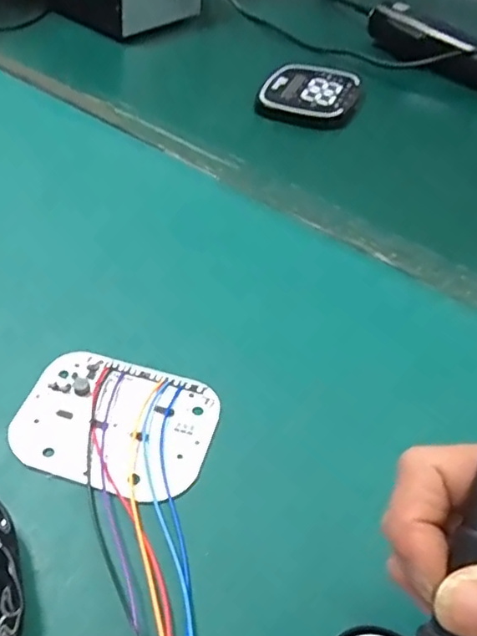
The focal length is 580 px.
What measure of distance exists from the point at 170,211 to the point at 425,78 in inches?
14.00

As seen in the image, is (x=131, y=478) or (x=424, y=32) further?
(x=424, y=32)

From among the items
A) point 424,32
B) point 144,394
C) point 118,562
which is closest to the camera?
point 118,562

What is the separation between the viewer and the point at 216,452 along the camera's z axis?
15.45 inches

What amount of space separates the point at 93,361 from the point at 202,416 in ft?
0.240

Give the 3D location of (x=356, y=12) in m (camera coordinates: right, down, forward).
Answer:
(0.132, -0.360, 0.796)

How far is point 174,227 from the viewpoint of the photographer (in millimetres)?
458

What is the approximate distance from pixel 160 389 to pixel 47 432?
0.222 feet

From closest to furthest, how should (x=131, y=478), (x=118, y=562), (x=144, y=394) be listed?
(x=118, y=562), (x=131, y=478), (x=144, y=394)

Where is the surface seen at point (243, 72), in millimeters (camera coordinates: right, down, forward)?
(-2, -301, 793)

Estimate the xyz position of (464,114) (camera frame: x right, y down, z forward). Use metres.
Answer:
(0.223, -0.200, 0.680)

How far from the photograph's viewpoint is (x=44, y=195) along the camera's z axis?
1.554ft

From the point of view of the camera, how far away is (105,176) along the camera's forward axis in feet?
1.584

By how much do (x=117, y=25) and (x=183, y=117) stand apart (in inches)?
5.77

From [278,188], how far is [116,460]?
288mm

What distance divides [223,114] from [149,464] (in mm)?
622

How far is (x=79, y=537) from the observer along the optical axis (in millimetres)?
251

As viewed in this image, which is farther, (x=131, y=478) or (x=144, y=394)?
(x=144, y=394)

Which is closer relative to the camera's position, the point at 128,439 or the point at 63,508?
the point at 63,508

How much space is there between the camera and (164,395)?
1.047ft

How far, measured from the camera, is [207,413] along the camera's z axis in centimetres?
31.4

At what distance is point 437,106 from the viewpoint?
0.689 m

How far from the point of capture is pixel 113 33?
71.7cm
